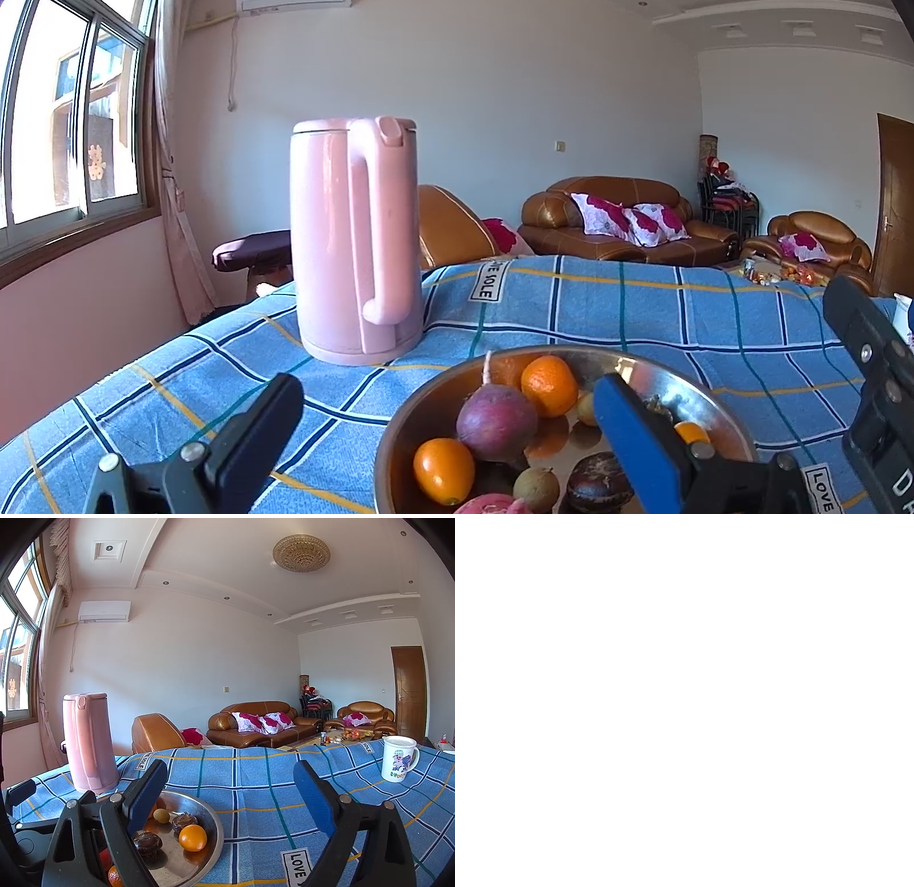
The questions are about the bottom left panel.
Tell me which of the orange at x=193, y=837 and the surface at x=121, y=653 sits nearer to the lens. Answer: The orange at x=193, y=837.
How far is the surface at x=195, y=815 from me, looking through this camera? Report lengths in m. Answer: 0.243 m.
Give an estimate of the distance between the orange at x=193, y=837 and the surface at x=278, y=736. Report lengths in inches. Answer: 94.4 in.
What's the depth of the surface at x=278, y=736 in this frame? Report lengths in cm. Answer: 244.6 cm.
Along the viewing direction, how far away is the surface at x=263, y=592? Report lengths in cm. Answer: 259.5 cm.
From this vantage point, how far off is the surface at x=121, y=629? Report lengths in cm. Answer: 192.7 cm.
